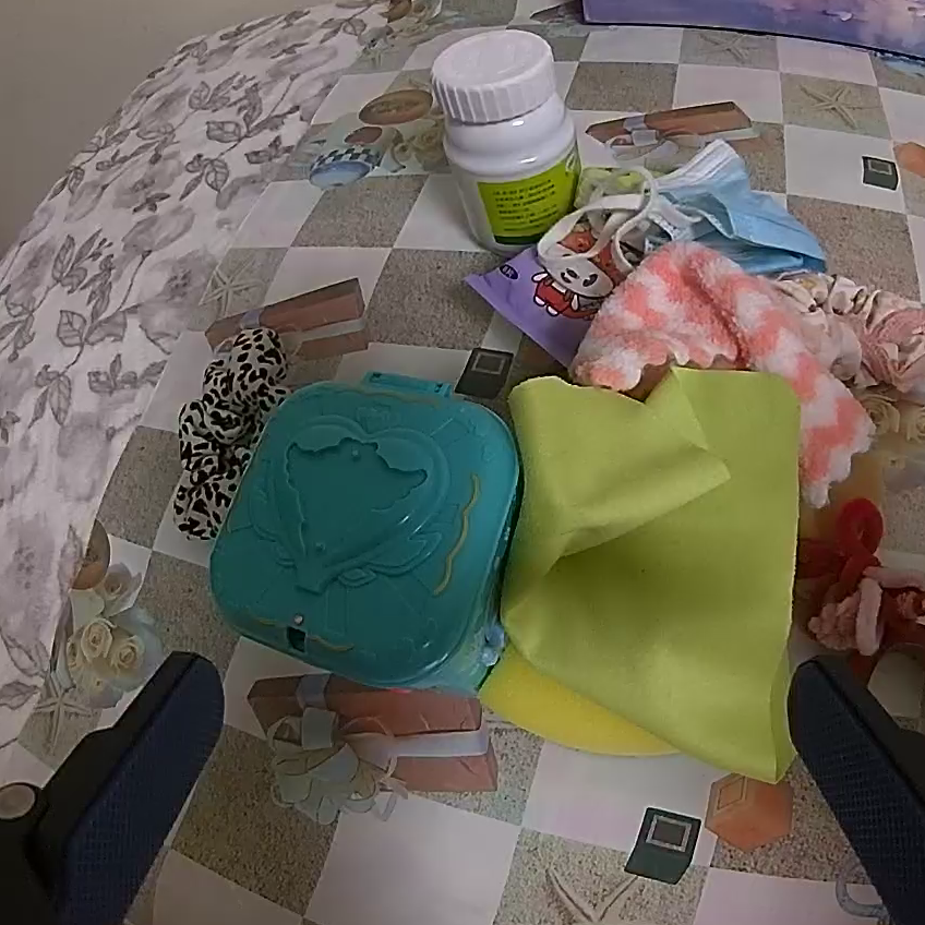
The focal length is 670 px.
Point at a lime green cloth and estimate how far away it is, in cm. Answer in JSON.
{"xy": [652, 552], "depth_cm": 18.5}
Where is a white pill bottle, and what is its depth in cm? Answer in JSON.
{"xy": [506, 123], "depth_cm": 24.6}
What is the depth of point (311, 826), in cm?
22.2
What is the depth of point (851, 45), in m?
0.352
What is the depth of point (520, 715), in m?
0.199
